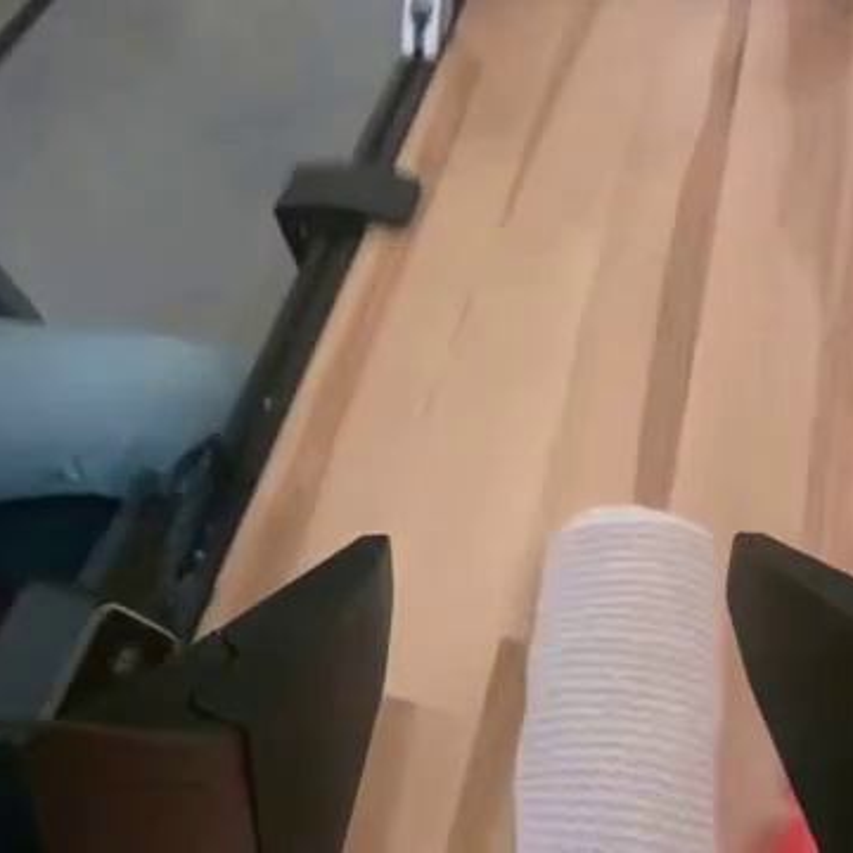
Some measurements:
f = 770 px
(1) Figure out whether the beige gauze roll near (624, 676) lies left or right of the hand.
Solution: right
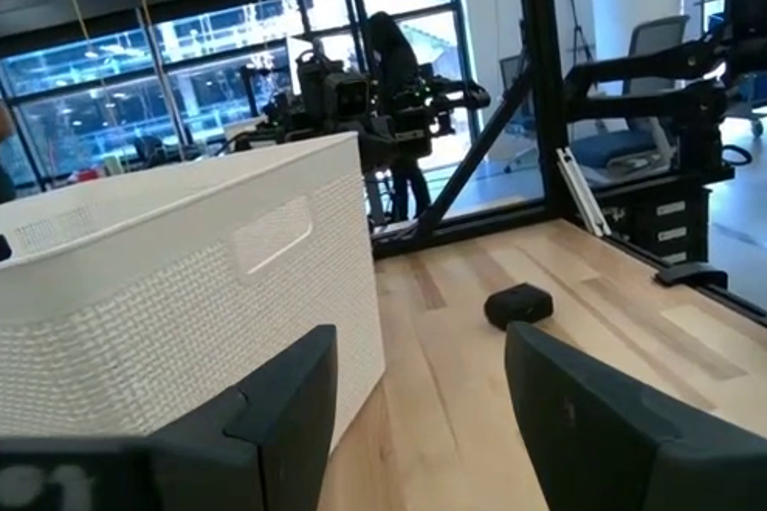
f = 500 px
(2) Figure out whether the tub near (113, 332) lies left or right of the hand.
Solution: left
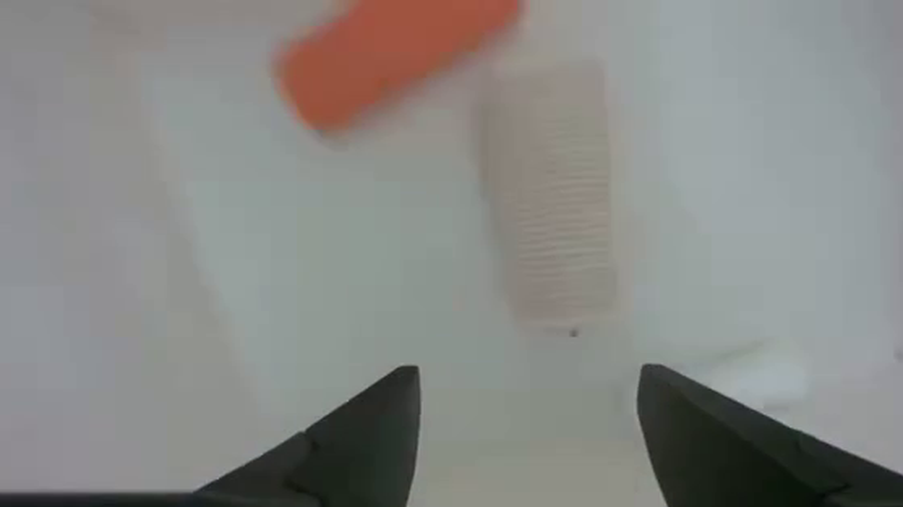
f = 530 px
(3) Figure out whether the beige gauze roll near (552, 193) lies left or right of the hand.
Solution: right
